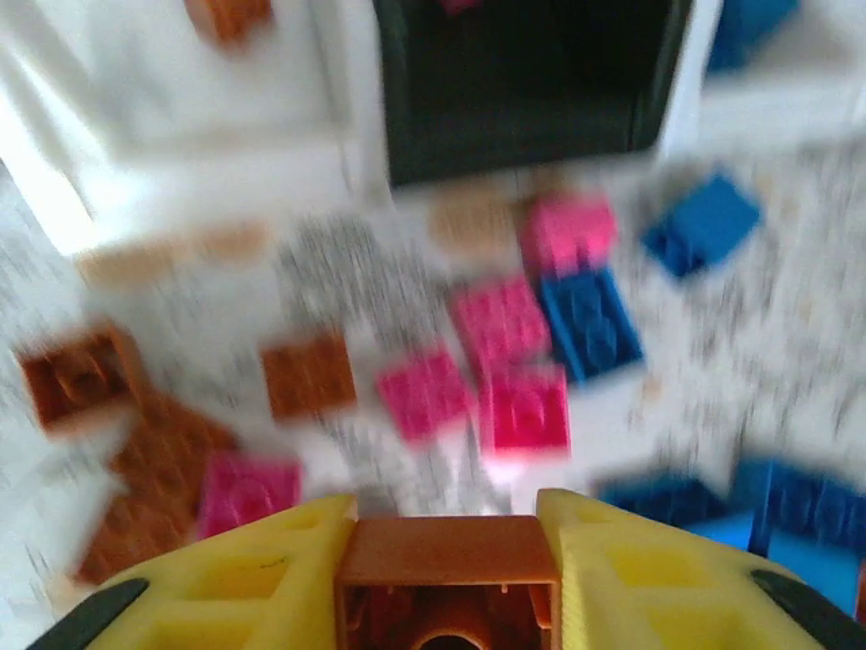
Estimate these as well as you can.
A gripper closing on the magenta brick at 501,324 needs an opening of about 1.4 inches.
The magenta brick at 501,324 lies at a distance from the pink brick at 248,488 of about 4.4 inches.
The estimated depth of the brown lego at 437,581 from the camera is 2.9 inches.
